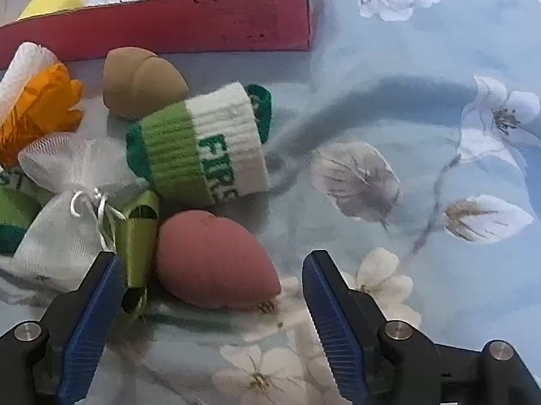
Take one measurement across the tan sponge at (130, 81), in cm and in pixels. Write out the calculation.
Actual size ≈ 4.1 cm
Opposite edges: (103, 94), (171, 64)
Size in pixels = √((171 - 103)² + (94 - 64)²) = 74 px
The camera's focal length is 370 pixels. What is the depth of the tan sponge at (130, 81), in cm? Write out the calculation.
Distance from the camera = focal length × actual size / size in pixels = 370 × 4.1 / 74 = 20.5 cm
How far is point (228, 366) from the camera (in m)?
0.12
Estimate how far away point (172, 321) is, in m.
0.15
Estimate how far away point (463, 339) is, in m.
0.12
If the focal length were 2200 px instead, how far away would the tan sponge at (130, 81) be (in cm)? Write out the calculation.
Distance from the camera = focal length × actual size / size in pixels = 2200 × 4.1 / 74 = 121.9 cm
